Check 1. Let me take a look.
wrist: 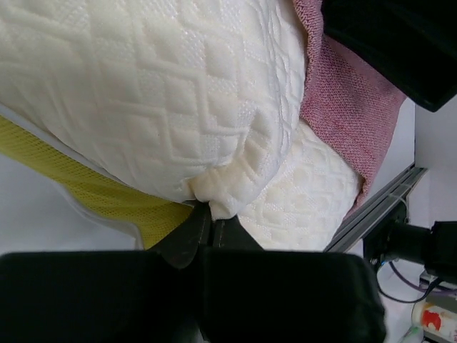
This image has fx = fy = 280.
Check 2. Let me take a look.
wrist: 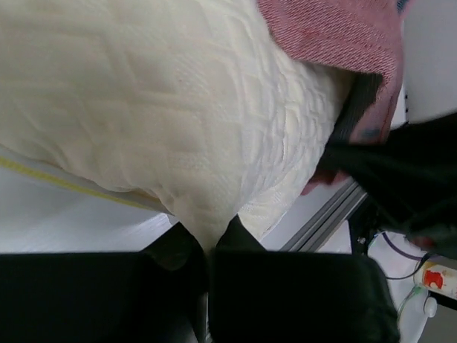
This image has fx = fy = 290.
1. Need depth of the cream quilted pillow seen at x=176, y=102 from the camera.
9.9 centimeters
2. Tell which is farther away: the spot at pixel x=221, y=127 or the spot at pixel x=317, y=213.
the spot at pixel x=317, y=213
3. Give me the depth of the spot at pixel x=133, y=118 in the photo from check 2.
10.4 centimeters
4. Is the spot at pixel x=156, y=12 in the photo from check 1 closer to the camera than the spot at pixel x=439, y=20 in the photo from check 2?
yes
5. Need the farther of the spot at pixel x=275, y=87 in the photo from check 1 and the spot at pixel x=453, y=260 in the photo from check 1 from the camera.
the spot at pixel x=453, y=260 in the photo from check 1
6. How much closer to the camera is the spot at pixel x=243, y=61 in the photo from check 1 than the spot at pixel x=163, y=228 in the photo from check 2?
11.9 centimeters
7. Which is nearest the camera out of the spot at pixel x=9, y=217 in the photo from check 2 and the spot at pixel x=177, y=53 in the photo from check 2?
the spot at pixel x=177, y=53 in the photo from check 2
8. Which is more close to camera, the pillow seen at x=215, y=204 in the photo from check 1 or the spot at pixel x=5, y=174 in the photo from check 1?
the pillow seen at x=215, y=204 in the photo from check 1
